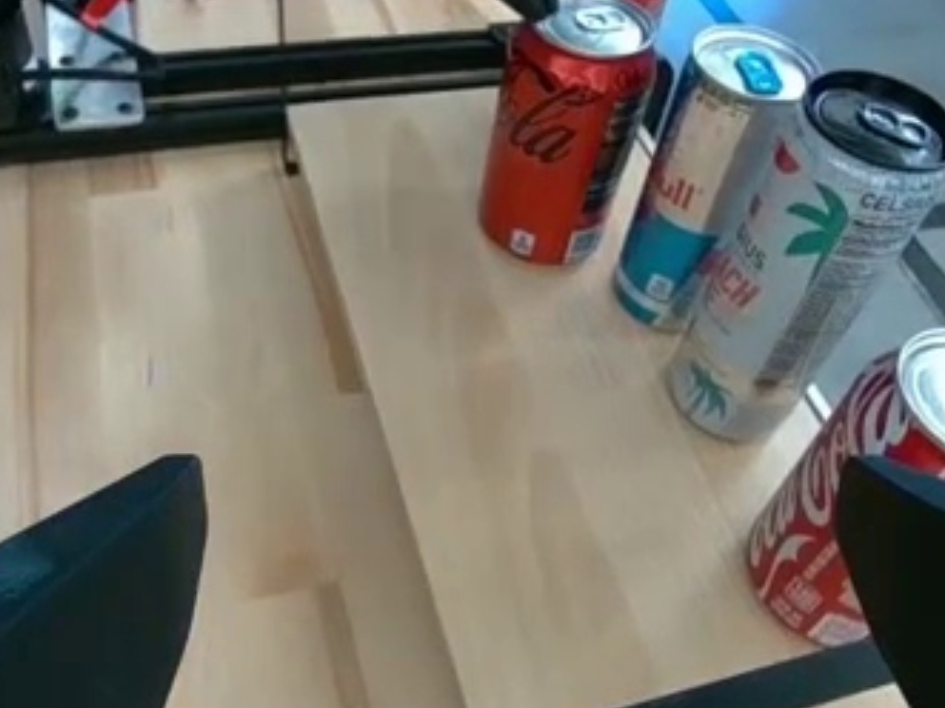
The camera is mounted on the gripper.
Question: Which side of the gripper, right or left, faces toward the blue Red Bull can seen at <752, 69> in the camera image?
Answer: Right

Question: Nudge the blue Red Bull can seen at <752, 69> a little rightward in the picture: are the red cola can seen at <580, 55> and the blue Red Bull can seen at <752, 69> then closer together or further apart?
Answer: Further apart

